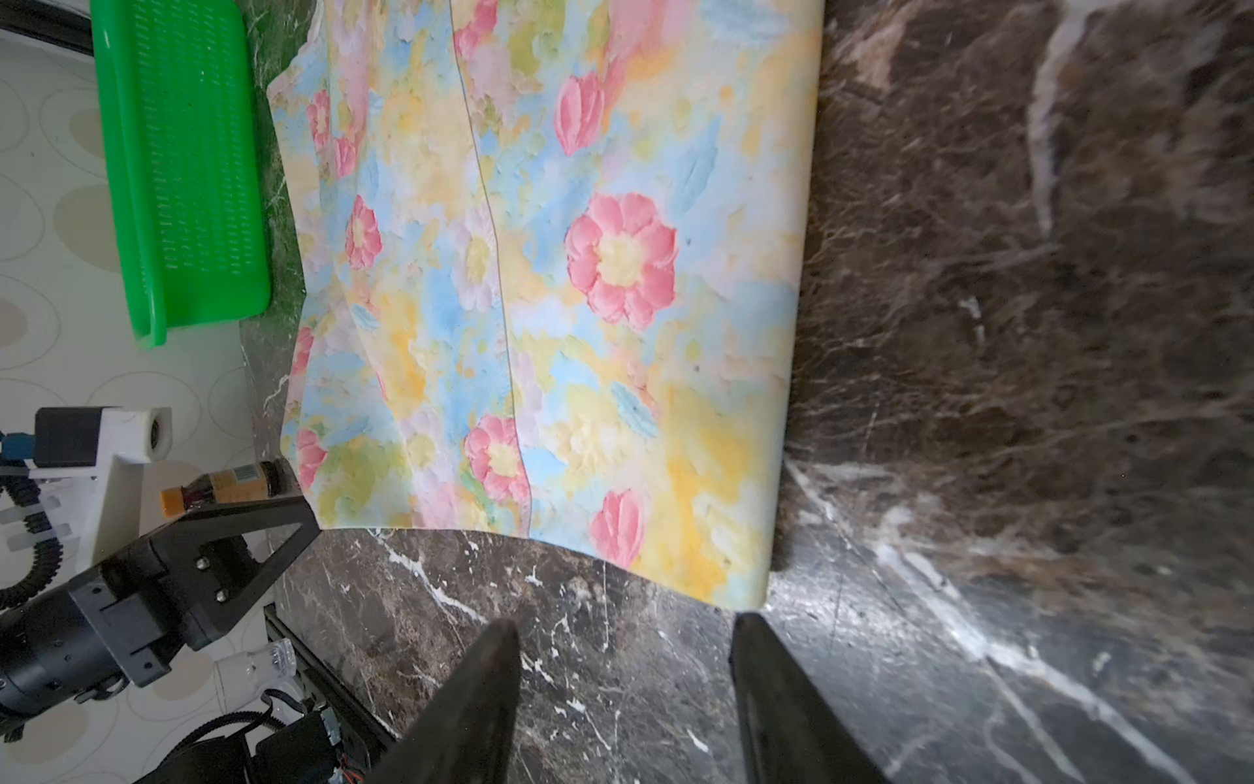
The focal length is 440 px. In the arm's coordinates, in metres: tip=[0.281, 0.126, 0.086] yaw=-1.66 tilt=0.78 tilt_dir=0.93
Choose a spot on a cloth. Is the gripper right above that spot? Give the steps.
Cloth: pixel (546, 164)
Where the gripper would land: (740, 545)
Gap right in the image ≈ -0.083 m
Gap up in the image ≈ 0.126 m
Image right, in the arm's axes = (cos(yaw), sin(yaw)) = (cos(-1.66), sin(-1.66)) = (-0.089, -0.996)
Image up, in the arm's axes = (-sin(yaw), cos(yaw)) = (0.996, -0.089)
Move = gap right × image right + gap up × image up = -0.083 × (-0.089, -0.996) + 0.126 × (0.996, -0.089) = (0.133, 0.071) m
Goal = tip + move = (0.281, 0.126) + (0.133, 0.071) = (0.414, 0.197) m
Length of the move = √(0.133² + 0.071²) = 0.151 m
Lined up (within 0.02 m)? 0.151 ≥ 0.02, so no
